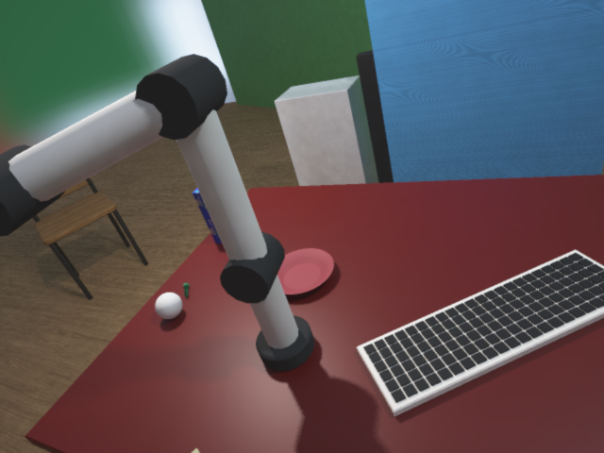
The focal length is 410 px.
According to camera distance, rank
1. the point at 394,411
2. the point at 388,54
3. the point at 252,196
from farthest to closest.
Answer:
1. the point at 388,54
2. the point at 252,196
3. the point at 394,411

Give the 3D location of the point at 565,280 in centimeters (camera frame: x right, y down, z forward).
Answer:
(43.6, 9.0, 67.1)

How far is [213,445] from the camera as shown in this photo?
609 millimetres

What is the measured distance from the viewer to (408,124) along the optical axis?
1665 millimetres

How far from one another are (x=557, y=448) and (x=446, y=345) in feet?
0.60

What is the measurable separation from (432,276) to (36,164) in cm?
66.1

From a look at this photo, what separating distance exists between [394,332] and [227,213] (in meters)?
0.35

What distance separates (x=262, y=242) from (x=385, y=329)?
0.28 meters

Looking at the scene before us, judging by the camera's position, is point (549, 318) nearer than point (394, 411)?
No

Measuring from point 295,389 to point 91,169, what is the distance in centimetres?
44.3

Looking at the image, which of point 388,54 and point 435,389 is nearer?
point 435,389

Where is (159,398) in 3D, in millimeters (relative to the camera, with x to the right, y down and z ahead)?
(-250, 302, 710)

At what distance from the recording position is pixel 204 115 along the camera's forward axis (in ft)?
1.54

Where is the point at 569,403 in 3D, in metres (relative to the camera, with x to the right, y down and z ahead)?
(0.348, 0.230, 0.528)

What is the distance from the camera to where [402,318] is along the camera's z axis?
717 mm

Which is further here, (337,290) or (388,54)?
(388,54)

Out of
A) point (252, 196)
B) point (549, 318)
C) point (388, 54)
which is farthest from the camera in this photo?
point (388, 54)

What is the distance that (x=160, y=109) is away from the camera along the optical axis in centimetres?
45.8

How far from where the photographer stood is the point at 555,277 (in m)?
0.68

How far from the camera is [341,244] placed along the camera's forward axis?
946 millimetres

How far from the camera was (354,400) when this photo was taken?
610mm

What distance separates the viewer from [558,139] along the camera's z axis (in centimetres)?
148.4

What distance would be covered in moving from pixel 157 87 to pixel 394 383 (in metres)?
0.51
